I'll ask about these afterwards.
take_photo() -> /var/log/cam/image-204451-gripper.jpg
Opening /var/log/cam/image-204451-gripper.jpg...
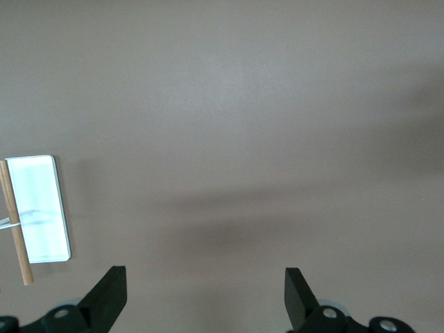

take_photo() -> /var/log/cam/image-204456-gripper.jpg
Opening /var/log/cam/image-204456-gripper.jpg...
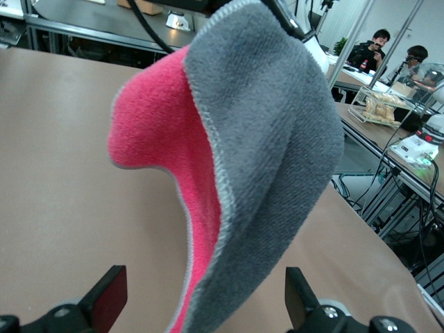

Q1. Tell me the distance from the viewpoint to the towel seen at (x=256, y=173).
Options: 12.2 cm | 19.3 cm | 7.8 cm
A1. 12.2 cm

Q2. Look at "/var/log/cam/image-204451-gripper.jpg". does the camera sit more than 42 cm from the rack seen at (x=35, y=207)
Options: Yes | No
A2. Yes

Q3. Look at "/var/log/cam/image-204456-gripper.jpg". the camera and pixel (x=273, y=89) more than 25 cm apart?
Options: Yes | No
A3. No

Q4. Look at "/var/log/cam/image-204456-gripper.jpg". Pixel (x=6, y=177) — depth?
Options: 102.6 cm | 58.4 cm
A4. 58.4 cm

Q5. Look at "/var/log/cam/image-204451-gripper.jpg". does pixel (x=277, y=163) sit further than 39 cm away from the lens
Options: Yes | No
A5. Yes

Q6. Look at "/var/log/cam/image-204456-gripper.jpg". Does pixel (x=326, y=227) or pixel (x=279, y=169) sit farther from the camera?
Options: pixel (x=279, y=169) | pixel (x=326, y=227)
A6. pixel (x=326, y=227)

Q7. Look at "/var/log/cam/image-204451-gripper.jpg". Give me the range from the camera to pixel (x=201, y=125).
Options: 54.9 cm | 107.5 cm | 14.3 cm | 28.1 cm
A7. 54.9 cm

